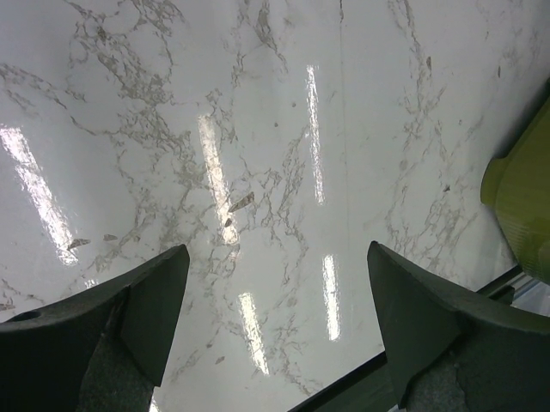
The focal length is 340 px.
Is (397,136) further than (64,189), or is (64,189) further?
(397,136)

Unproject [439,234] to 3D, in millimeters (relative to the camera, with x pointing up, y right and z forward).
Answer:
(-37, 218, 457)

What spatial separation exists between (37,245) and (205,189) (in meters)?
0.12

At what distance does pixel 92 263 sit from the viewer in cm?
24.6

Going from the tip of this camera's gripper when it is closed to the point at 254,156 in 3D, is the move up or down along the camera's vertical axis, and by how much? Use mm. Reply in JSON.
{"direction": "up", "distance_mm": 61}

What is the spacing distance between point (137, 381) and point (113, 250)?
0.18 metres

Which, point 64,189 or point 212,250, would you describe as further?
point 212,250

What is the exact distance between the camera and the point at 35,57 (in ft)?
0.63

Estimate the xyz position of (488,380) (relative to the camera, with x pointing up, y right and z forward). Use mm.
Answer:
(-33, 40, 63)

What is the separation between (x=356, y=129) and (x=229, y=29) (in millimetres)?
149

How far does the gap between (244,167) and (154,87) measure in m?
0.09

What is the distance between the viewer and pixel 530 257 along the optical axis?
0.47 m

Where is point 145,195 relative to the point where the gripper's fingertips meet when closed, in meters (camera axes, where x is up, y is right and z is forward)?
(0.028, -0.097, 0.099)

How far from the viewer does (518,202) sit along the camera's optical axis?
418mm

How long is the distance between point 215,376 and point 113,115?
0.880 feet

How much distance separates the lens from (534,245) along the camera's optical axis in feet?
1.44

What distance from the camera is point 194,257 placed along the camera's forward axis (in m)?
0.29

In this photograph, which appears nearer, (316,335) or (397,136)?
(397,136)

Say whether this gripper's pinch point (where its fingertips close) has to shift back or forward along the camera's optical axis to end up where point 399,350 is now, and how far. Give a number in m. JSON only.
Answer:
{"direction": "back", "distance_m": 0.037}

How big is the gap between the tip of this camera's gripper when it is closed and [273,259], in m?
0.18

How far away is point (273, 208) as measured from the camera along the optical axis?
30.8 cm

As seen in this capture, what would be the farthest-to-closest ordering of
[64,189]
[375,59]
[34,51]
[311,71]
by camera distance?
1. [375,59]
2. [311,71]
3. [64,189]
4. [34,51]

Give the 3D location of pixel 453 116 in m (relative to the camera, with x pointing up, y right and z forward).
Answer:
(0.106, 0.201, 0.388)

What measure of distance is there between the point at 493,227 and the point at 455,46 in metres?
0.31

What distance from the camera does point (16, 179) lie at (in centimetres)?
20.7

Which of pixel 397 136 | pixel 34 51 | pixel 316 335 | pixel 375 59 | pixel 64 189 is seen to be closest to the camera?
pixel 34 51

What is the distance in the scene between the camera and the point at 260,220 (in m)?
0.31
